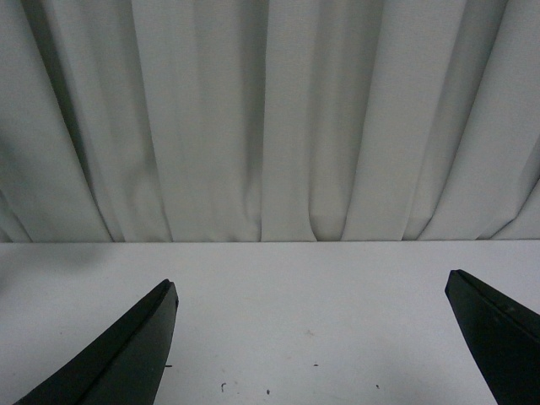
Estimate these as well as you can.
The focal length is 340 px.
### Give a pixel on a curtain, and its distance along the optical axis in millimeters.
[270, 119], 403 mm

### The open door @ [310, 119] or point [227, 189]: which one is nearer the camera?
I don't see the open door anywhere in the frame.

